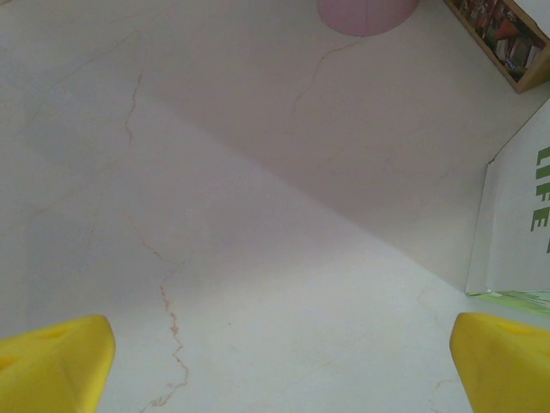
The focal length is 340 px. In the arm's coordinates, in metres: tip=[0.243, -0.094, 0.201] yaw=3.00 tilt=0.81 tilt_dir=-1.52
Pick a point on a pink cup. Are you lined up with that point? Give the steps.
Pink cup: pixel (356, 17)
Where the gripper would land, going straight down: (327, 327)
Gap right in the image ≈ 0.044 m
Gap up in the image ≈ 0.277 m
Image right, in the arm's axes = (cos(yaw), sin(yaw)) = (cos(3.00), sin(3.00)) = (-0.990, 0.141)
Image up, in the arm's axes = (-sin(yaw), cos(yaw)) = (-0.141, -0.990)
Move = gap right · image right + gap up · image up = 0.044 · (-0.990, 0.141) + 0.277 · (-0.141, -0.990) = (-0.083, -0.268) m
Target = tip + move = (0.243, -0.094) + (-0.083, -0.268) = (0.160, -0.362) m
Distance to move = √((-0.083)² + (-0.268)²) = 0.281 m
Lined up (within 0.02 m)? 0.281 ≥ 0.02, so no
